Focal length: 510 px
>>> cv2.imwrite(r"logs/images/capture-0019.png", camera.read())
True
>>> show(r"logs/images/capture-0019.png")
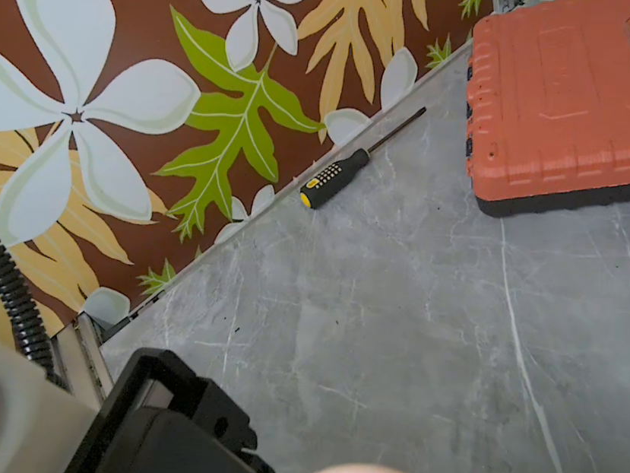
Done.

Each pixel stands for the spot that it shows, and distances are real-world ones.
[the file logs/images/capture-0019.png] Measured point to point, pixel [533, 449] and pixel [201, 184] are 449 millimetres apart.
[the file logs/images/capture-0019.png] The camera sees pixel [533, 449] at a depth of 348 millimetres.
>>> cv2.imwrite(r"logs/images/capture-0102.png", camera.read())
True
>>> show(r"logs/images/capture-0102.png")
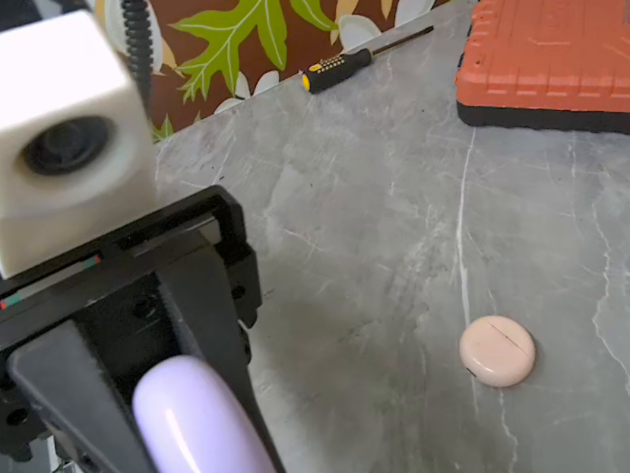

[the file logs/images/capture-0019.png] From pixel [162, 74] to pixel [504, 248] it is 384 millimetres.
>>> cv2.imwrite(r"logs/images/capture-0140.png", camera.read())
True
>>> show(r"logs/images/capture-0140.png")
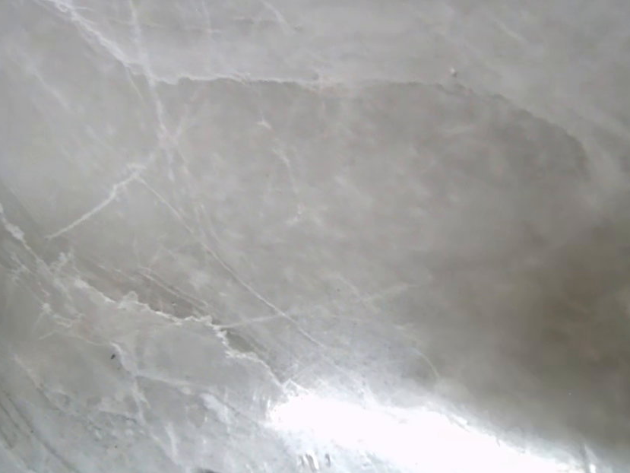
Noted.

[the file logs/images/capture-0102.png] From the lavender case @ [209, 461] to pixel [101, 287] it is 64 millimetres.
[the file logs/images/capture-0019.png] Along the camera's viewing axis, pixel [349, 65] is 688 millimetres out.
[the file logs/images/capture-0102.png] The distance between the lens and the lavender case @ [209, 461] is 108 millimetres.
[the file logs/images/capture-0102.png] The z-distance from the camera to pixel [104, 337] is 153 millimetres.
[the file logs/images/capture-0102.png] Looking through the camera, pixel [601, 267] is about 409 millimetres away.
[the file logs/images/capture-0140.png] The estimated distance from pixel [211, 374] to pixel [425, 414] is 75 millimetres.
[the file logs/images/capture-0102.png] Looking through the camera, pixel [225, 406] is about 117 millimetres away.
